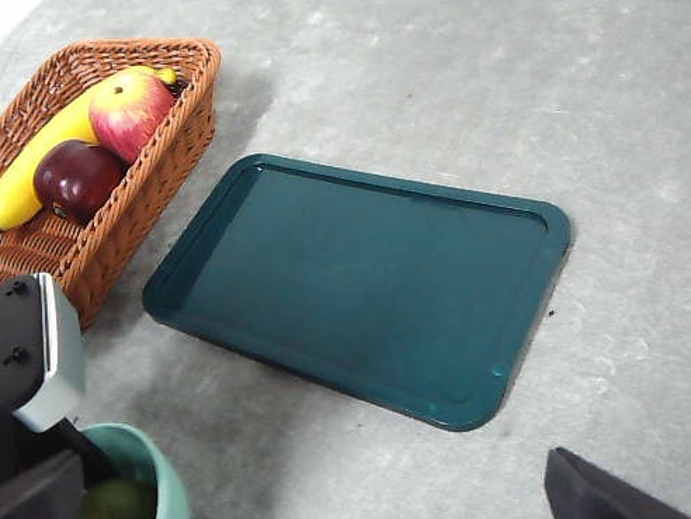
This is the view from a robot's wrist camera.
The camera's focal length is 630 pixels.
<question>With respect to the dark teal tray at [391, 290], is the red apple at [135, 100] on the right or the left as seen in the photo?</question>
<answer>left</answer>
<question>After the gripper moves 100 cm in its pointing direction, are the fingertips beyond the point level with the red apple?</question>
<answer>Yes.</answer>
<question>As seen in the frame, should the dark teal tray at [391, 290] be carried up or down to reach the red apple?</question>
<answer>up</answer>
